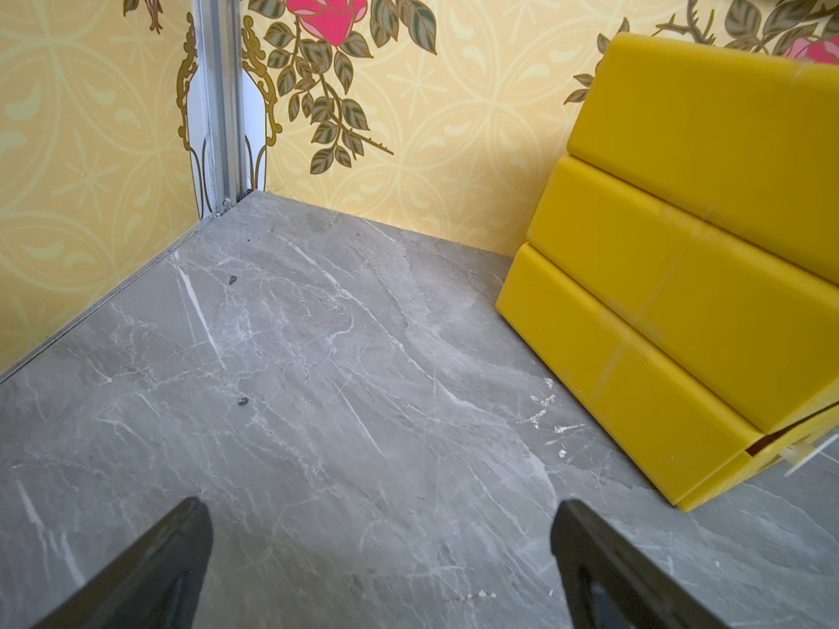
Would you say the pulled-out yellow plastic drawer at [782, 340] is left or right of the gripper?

The pulled-out yellow plastic drawer at [782, 340]? right.

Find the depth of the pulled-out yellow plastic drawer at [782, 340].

Roughly 18.0 cm from the viewpoint.

